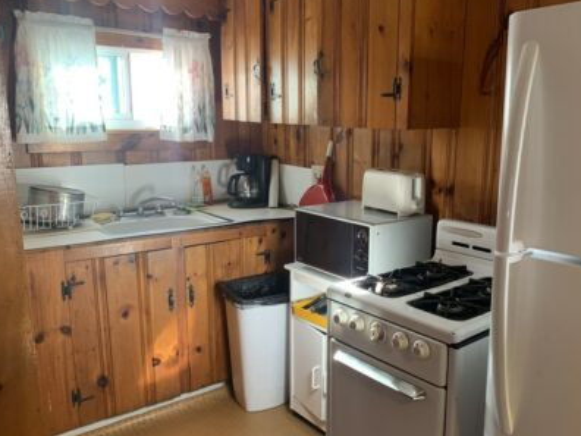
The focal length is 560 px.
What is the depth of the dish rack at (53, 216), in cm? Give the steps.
Opposite edges: (19, 211), (96, 207)
True span ≈ 36.1 cm
Apparent span = √((96 − 19)² + (211 − 207)²) = 77 px
Depth = focal length × true span / apparent span = 560 × 36.1 / 77 = 262.5 cm
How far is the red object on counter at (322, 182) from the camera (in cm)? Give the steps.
Opposite edges: (333, 140), (300, 206)
True span ≈ 38.6 cm
Apparent span = √((333 − 300)² + (206 − 140)²) = 74 px
Depth = focal length × true span / apparent span = 560 × 38.6 / 74 = 292.1 cm
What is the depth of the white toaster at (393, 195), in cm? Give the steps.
Opposite edges: (361, 192), (425, 192)
True span ≈ 27.3 cm
Apparent span = 425 − 361 = 64 px
Depth = focal length × true span / apparent span = 560 × 27.3 / 64 = 238.9 cm
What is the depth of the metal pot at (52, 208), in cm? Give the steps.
Opposite edges: (27, 206), (83, 206)
True span ≈ 26.8 cm
Apparent span = 83 − 27 = 56 px
Depth = focal length × true span / apparent span = 560 × 26.8 / 56 = 268.0 cm
